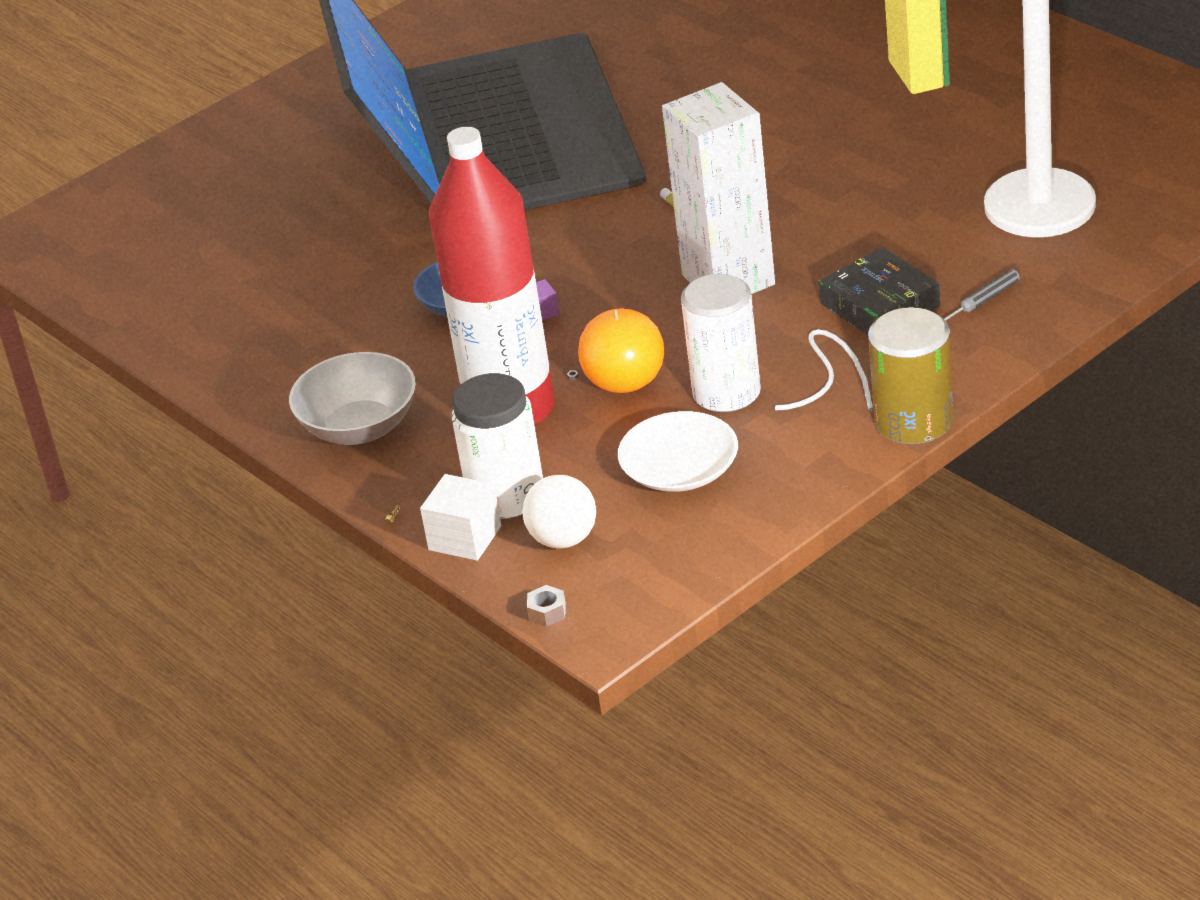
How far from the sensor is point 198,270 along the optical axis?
9.769 ft

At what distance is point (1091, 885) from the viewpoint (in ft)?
10.51

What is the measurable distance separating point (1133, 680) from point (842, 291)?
91.5 centimetres

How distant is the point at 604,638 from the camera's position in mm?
2457

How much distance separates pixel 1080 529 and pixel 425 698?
877 mm

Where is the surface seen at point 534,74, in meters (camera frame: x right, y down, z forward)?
(-0.075, -0.427, 3.186)

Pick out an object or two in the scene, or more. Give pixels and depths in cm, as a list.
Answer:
- box (719, 187): 273.5 cm
- laptop (500, 93): 316.1 cm

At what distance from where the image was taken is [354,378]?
276.2 cm

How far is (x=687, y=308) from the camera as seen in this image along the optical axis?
2.62 meters

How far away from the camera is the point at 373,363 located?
2.76m

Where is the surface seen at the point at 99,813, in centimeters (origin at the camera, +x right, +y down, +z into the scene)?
(-62.1, 45.1, 347.7)

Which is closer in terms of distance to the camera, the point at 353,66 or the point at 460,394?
the point at 460,394

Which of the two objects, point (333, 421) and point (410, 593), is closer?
point (333, 421)

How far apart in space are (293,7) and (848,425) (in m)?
2.59

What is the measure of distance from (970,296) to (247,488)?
1479 mm

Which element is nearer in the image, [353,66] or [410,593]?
[353,66]

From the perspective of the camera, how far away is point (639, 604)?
2.49m

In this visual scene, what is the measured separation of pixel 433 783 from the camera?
11.321 ft
